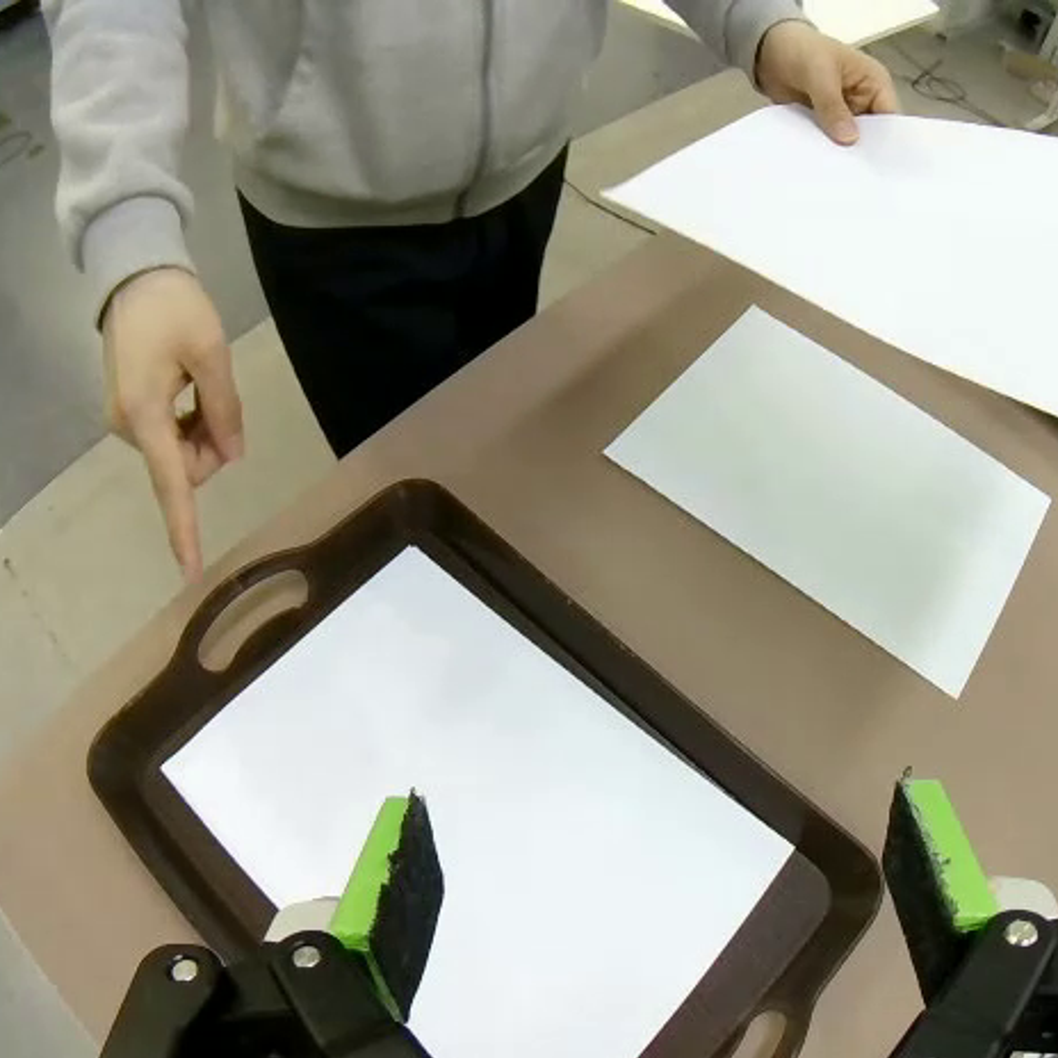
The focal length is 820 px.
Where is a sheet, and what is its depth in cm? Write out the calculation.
Pixel: (865, 502)
Edge pixels: (682, 375), (1004, 599)
Size in pixels = sqrt((1004 - 682)**2 + (599 - 375)**2) = 392 px
Actual size ~ 29.4 cm
Depth = focal length * actual size / size in pixels = 820 * 29.4 / 392 = 61.5 cm
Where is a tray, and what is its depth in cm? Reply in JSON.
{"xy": [815, 910], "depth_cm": 43.1}
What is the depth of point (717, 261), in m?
0.693
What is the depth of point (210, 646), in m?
0.457
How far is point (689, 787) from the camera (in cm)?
45.9
